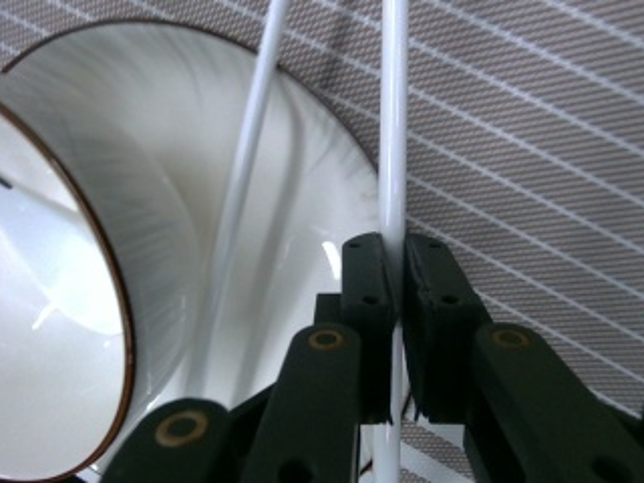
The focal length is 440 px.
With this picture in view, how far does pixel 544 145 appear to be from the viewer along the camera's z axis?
0.132 m

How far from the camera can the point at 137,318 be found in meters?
0.105

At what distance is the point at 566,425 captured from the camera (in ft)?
0.164

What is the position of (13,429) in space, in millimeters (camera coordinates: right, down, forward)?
(-100, 61, 149)

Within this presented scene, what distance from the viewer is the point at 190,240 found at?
136 millimetres

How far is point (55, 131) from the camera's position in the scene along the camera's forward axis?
0.334 feet

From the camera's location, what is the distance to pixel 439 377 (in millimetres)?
75

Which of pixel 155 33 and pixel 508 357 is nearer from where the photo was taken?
pixel 508 357

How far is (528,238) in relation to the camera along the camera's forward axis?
0.141m

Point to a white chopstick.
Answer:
(391, 151)

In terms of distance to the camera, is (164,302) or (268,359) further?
(268,359)

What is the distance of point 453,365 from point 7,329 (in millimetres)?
169

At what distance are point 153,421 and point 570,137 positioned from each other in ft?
0.440

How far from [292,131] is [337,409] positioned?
11.0 cm

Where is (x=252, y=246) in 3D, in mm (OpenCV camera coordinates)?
(-26, 2, 168)

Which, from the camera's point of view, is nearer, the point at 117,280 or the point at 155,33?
the point at 117,280

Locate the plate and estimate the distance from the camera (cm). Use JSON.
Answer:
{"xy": [284, 170], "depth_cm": 15.5}

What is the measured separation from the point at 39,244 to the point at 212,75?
83mm

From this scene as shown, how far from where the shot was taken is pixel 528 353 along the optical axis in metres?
0.064
